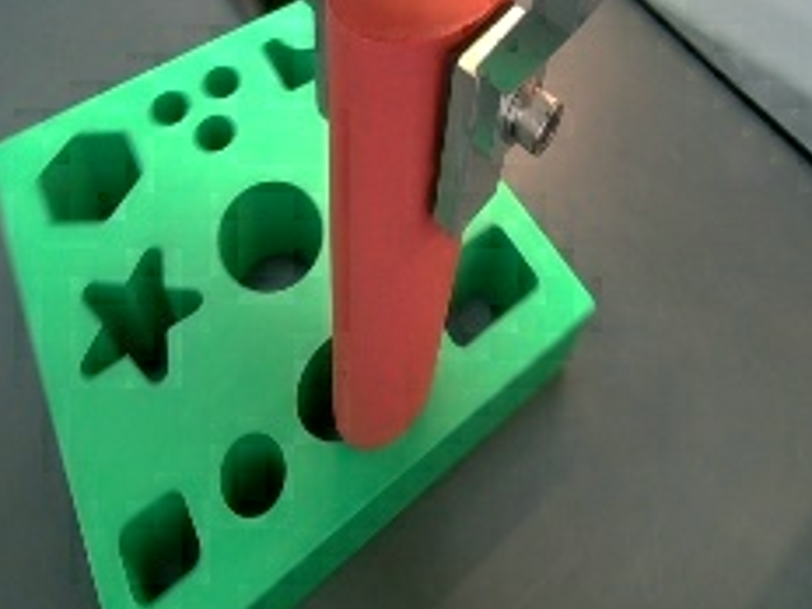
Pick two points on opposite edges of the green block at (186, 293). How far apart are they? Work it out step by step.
Real span ≈ 24.6 cm
Opposite edges: (39, 127), (387, 520)
Apparent span = √((387 − 39)² + (520 − 127)²) = 525 px
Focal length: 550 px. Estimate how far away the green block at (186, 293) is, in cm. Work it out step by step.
Depth = focal length × real span / apparent span = 550 × 24.6 / 525 = 25.8 cm
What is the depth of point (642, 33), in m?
0.44
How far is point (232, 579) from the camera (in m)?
0.20
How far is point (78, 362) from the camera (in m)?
0.24
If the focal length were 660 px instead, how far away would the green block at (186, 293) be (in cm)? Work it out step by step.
Depth = focal length × real span / apparent span = 660 × 24.6 / 525 = 30.9 cm
